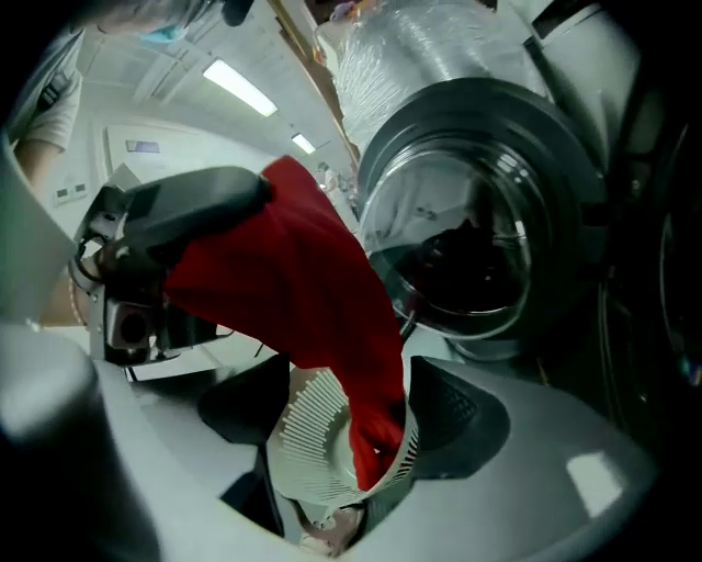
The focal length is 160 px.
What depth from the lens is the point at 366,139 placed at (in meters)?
0.47

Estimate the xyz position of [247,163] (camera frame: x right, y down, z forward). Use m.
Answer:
(-1.348, -1.531, 1.737)

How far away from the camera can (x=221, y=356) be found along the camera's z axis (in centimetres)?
85.1

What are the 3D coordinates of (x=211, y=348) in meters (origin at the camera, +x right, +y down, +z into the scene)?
(-0.856, 0.437, 0.810)

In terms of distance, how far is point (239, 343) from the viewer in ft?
3.34

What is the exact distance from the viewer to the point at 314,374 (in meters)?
0.43

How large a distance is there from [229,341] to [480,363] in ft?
4.43

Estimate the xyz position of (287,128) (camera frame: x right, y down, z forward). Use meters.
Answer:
(-1.153, -2.824, 2.401)

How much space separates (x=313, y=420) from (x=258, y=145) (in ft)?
11.14

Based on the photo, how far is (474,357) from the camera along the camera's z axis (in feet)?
1.40

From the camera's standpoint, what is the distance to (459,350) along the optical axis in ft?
1.65

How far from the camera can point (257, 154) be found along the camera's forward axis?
200.6cm

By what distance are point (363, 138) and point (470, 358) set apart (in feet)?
2.73

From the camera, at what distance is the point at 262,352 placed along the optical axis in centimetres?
113.8

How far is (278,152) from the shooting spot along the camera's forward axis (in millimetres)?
2731

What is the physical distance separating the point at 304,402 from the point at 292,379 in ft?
0.27
